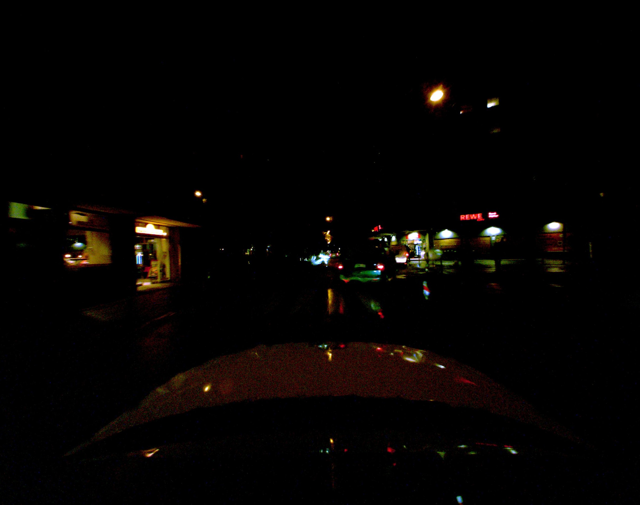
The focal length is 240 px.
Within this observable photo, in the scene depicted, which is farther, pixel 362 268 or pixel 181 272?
pixel 181 272

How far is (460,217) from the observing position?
25771 mm

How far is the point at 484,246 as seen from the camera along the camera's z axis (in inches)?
976

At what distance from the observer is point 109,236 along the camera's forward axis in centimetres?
860

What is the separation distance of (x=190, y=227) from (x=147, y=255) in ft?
7.94

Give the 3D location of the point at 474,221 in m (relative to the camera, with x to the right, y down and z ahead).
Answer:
(15.82, -3.07, 25.18)

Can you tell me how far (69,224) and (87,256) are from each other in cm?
186

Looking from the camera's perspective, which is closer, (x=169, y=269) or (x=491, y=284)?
(x=491, y=284)

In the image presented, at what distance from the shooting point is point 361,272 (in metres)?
9.32

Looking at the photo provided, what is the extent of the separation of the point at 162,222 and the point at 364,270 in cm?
957

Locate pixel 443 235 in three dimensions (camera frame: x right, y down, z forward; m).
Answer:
(13.11, -1.71, 26.41)

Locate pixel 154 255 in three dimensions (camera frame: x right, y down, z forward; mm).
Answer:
(-8272, 232, 11624)

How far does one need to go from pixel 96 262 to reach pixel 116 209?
2239 mm

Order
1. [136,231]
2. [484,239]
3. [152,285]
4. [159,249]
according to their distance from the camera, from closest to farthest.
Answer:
1. [152,285]
2. [136,231]
3. [159,249]
4. [484,239]

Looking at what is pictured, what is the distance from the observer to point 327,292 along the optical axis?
873cm

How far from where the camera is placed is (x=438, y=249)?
26.6 m

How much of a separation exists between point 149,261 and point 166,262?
0.83 metres

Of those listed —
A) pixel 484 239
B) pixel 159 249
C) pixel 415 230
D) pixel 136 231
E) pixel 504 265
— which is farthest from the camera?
pixel 415 230

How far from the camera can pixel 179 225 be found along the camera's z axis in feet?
41.3

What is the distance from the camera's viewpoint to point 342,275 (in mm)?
9573

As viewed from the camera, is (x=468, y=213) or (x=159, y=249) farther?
(x=468, y=213)

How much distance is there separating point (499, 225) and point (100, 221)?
1130 inches

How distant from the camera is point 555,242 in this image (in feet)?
73.3
